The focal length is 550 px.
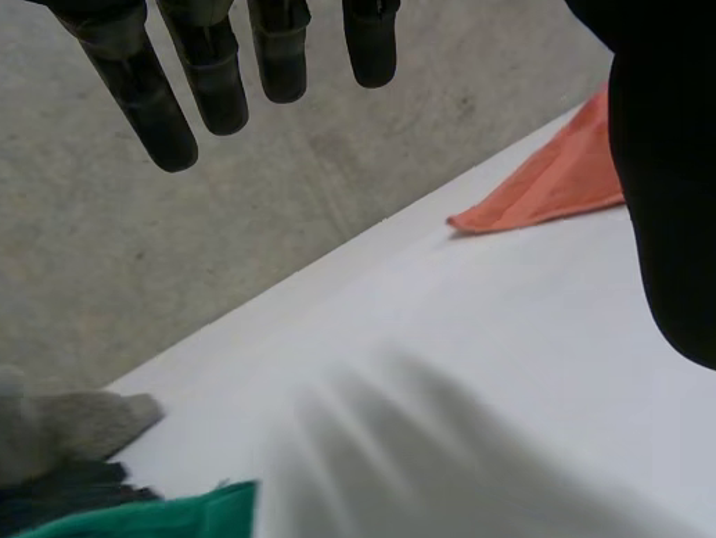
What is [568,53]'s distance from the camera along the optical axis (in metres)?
0.719

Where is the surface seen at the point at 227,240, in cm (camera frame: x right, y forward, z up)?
(-14.2, 60.9, 3.1)

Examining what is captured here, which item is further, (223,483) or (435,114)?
(435,114)

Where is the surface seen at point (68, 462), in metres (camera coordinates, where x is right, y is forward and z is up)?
(-0.176, 0.333, -0.118)

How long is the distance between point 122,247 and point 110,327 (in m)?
0.086

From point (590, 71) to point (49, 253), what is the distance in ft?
2.289

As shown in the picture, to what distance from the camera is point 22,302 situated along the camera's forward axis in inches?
21.78

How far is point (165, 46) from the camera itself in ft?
1.849

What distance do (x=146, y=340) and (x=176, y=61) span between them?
0.957ft

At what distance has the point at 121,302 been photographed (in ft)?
1.908

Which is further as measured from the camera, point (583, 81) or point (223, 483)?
point (583, 81)

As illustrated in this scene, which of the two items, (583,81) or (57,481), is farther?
(583,81)

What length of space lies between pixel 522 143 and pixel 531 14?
0.551 feet

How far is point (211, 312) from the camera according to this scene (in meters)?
0.611

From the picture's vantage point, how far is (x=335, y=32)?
24.35 inches

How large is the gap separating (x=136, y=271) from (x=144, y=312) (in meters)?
0.045

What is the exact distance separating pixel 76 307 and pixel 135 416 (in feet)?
0.830

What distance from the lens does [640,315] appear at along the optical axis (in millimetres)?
222

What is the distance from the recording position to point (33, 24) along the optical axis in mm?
529

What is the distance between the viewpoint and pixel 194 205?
1.948 ft

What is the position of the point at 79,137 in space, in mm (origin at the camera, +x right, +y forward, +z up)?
(-272, 552, 128)
